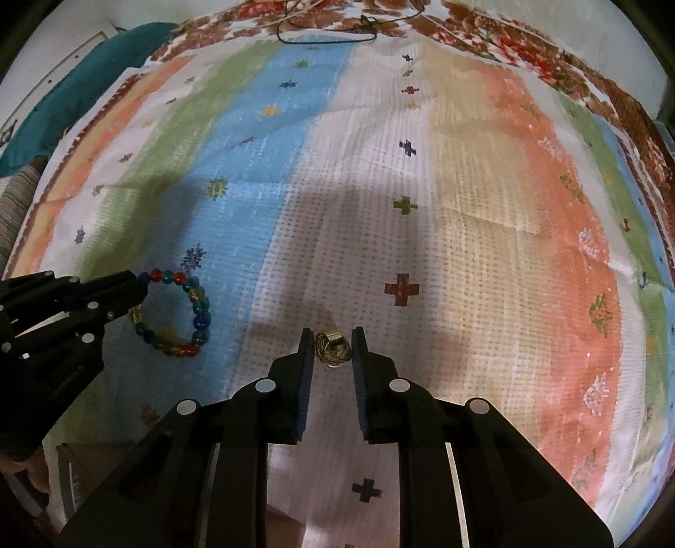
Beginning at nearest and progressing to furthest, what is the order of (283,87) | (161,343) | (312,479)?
(312,479)
(161,343)
(283,87)

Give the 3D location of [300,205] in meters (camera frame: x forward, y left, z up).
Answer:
(0.169, 0.025, 0.047)

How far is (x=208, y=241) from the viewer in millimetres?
164

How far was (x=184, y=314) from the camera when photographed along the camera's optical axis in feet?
0.48

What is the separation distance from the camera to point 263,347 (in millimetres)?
136

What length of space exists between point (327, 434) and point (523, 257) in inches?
6.65

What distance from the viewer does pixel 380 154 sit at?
0.587ft

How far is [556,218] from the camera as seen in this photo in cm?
16.0

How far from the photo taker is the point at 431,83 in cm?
23.2

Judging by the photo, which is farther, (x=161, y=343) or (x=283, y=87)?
(x=283, y=87)

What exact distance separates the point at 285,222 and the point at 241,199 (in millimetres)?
43

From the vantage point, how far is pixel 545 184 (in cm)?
17.5

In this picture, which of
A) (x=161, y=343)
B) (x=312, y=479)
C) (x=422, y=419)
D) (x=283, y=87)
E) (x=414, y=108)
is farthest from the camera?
(x=283, y=87)

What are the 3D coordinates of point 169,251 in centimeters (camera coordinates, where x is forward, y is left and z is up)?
(16.4, 12.4, 1.8)

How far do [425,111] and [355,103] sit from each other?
0.224 ft

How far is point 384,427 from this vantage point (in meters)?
0.07

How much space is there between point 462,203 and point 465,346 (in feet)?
0.32

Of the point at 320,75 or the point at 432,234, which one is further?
the point at 320,75

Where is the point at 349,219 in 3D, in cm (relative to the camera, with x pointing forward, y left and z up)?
(16.2, -0.8, 3.5)

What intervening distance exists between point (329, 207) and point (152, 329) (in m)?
0.15

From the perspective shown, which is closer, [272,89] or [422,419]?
[422,419]

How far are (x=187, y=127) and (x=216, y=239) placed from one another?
0.18 meters

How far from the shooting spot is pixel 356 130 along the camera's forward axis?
19.0 cm
